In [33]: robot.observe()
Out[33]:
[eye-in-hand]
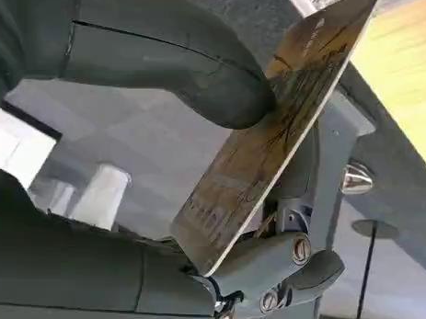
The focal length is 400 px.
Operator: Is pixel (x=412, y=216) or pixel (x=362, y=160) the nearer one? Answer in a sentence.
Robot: That would be pixel (x=362, y=160).
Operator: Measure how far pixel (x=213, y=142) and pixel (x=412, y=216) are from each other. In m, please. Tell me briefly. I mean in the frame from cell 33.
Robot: Somewhere around 1.12 m.
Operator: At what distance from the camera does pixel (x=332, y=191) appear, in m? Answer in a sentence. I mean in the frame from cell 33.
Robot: The depth is 1.33 m.
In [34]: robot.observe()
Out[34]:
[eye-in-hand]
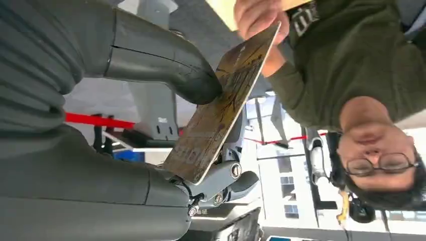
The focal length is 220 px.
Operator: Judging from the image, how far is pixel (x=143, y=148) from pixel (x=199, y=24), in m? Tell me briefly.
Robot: About 1.18 m.
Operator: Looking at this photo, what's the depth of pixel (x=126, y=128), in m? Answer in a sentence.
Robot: I'd say 1.35 m.
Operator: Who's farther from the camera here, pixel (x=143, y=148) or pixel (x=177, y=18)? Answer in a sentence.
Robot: I think pixel (x=177, y=18).
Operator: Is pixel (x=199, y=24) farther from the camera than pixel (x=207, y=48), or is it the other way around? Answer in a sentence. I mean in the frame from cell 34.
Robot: Pixel (x=207, y=48) is more distant.
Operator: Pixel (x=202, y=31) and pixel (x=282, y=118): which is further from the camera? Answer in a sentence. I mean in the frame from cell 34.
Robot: Pixel (x=282, y=118) is more distant.
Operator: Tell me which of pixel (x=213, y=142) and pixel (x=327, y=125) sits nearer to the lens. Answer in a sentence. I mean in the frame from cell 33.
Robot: Pixel (x=327, y=125) is the nearer one.
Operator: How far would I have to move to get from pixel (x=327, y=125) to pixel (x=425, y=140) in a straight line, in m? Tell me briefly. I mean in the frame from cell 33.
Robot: Around 1.11 m.
